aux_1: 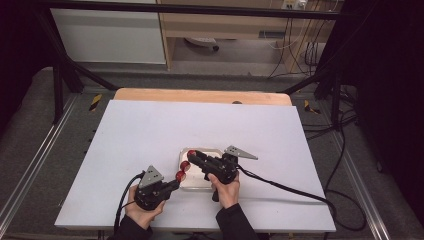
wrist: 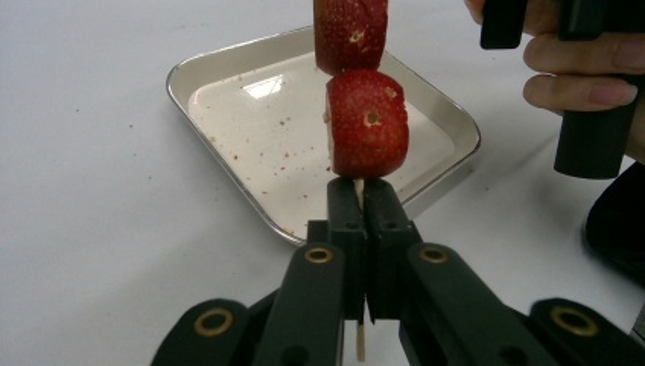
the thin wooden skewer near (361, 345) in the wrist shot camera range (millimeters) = 90
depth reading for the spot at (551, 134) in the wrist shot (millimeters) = 245
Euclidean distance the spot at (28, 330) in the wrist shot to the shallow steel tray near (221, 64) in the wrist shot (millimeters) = 165
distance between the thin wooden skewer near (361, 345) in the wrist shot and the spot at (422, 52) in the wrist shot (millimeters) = 266
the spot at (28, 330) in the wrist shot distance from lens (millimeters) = 121
